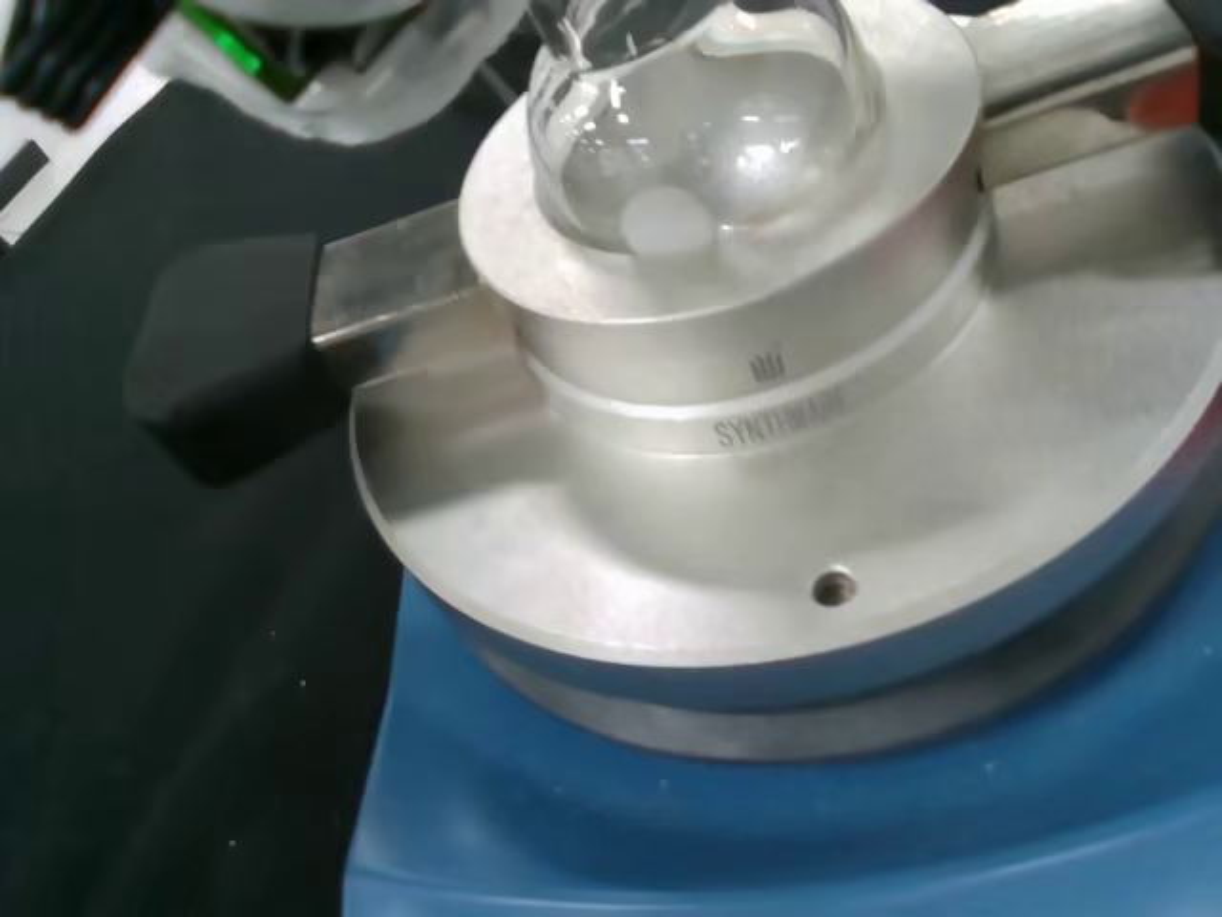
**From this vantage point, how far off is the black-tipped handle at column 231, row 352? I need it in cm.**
17.9

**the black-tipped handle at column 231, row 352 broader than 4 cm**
No.

